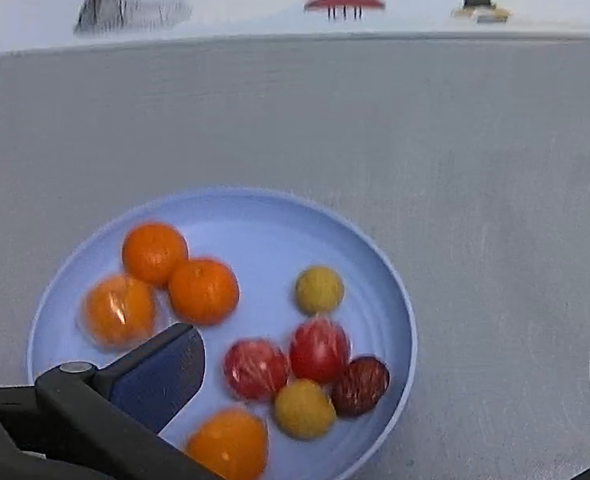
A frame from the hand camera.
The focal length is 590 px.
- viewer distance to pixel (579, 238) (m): 0.343
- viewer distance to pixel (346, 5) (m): 0.548
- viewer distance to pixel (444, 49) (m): 0.494
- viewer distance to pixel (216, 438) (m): 0.244
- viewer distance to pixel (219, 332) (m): 0.313
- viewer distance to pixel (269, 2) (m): 0.555
